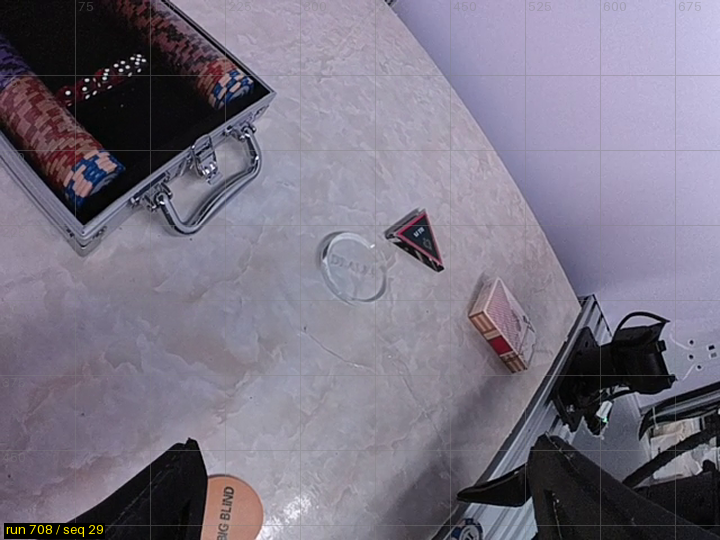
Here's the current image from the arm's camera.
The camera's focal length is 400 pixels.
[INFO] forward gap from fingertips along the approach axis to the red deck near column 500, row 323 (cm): 27
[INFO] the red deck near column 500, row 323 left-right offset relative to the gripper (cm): 15 right
